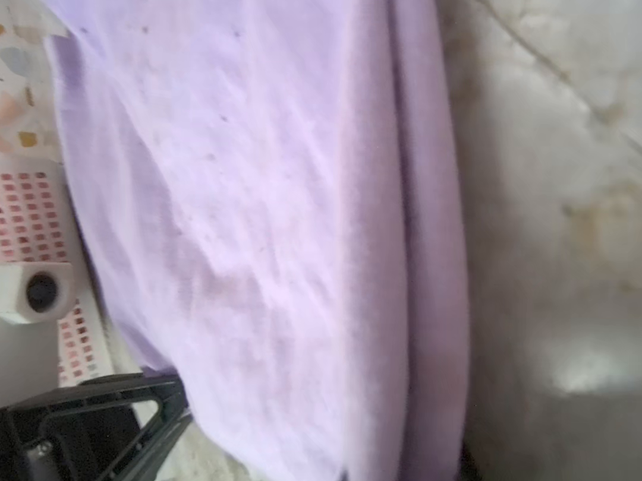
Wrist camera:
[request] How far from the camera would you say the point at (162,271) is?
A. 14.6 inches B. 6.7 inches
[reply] B
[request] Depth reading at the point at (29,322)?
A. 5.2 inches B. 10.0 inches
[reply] B
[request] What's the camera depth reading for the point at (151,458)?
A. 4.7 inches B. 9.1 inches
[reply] B
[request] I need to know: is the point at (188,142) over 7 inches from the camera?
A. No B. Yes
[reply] A
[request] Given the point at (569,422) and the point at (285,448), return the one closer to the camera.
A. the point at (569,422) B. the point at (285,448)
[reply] A
